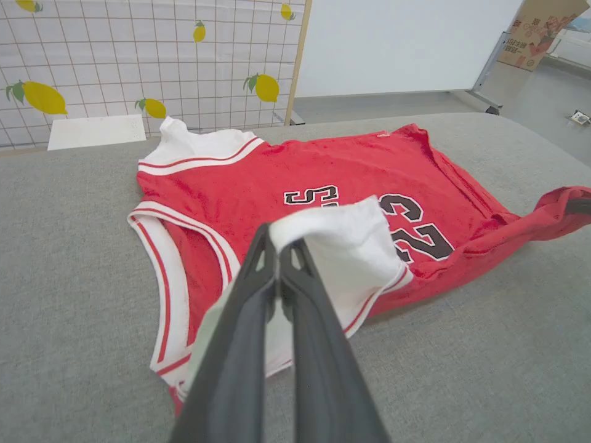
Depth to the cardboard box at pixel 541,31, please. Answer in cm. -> Depth: 213 centimeters.
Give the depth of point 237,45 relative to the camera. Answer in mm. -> The depth is 785 millimeters.
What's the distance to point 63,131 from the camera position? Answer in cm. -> Approximately 69 centimeters.
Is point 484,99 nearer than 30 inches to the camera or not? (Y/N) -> N
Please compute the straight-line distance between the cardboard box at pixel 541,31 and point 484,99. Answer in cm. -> Roughly 116 centimeters.
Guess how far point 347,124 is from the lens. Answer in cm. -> Looks like 52 centimeters.
